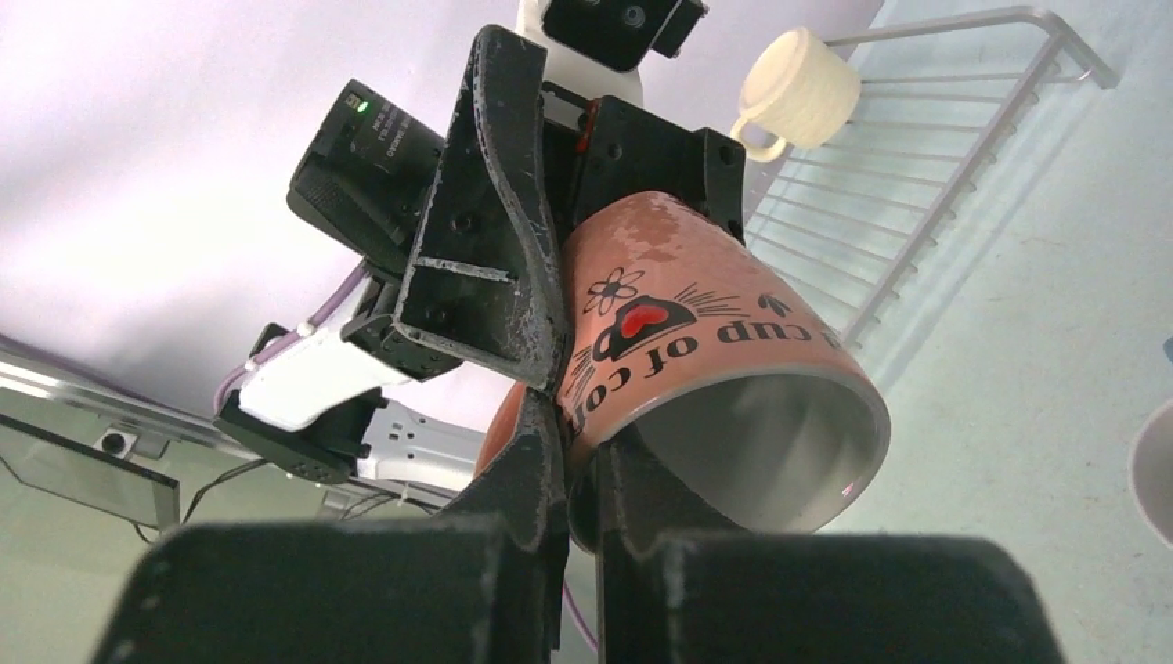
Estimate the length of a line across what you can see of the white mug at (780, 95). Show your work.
Physical size ~ 11.3 cm
Opposite edges: (751, 70), (830, 138)
Size in pixels = sqrt((830 - 751)**2 + (138 - 70)**2) = 104 px
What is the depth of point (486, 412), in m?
0.881
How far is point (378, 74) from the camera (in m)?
0.690
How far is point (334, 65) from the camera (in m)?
0.674
